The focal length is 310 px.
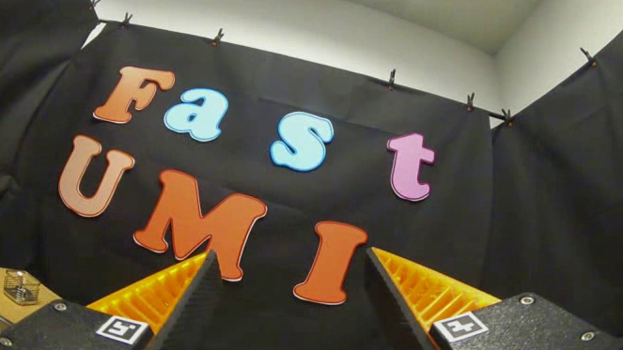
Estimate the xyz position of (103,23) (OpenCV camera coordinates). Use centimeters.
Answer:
(-99.6, -76.7, 101.5)

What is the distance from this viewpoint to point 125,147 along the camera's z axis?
81.1 cm

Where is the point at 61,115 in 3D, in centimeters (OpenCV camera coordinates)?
(-90.9, -19.2, 80.6)

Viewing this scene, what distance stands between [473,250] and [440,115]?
1.832 feet

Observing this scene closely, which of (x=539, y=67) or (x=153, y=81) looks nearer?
(x=153, y=81)

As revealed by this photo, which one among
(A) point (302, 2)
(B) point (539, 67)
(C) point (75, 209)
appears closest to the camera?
(C) point (75, 209)

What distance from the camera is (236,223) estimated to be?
789mm

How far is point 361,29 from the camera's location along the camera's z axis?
180.7 cm

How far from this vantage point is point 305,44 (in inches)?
66.98

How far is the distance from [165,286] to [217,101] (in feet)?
2.914

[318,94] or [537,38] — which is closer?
[318,94]

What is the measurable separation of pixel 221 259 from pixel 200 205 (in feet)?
0.584

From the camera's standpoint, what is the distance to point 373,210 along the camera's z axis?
0.871 metres

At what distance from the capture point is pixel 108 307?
0.277 ft

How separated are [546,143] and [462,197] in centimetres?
38.1

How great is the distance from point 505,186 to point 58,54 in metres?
1.816

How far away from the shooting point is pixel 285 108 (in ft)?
3.070

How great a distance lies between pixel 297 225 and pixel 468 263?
0.583 m

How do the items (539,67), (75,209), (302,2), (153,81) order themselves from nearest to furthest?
(75,209), (153,81), (539,67), (302,2)

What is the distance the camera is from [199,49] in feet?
3.285

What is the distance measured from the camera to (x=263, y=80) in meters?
0.972

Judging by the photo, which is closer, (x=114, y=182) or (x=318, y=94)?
(x=114, y=182)

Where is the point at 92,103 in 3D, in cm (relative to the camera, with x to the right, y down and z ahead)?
(-78.1, -25.1, 84.8)
